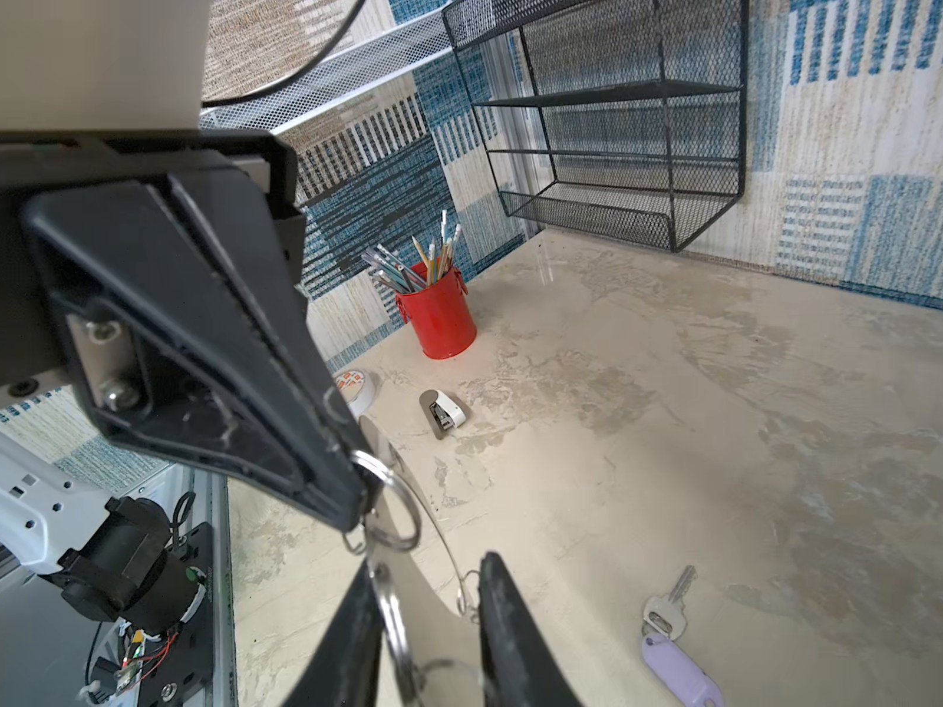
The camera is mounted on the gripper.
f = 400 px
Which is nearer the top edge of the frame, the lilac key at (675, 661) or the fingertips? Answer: The fingertips.
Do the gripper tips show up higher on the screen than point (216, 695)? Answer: Yes.
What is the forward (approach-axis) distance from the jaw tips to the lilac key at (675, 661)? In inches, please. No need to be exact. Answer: 3 in.
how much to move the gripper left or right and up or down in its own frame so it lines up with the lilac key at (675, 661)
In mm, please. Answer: Right: 159 mm and down: 202 mm.
